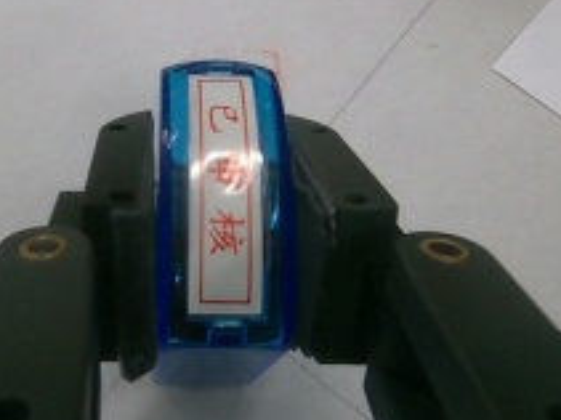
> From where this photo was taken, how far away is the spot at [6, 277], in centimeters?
7
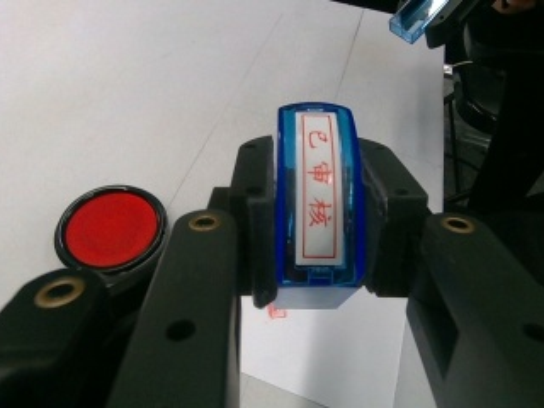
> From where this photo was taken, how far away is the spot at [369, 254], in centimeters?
9
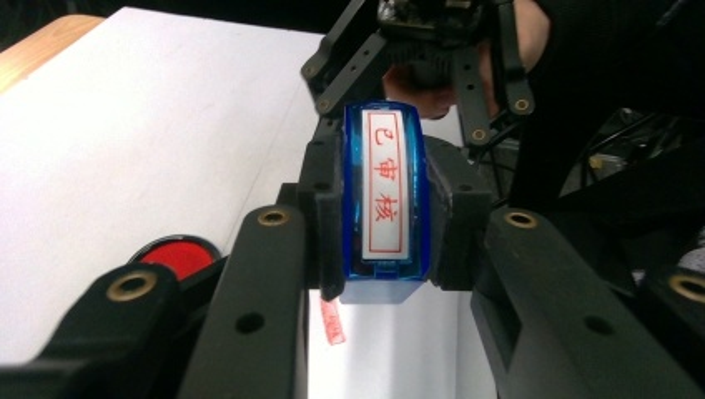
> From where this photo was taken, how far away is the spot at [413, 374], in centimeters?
22
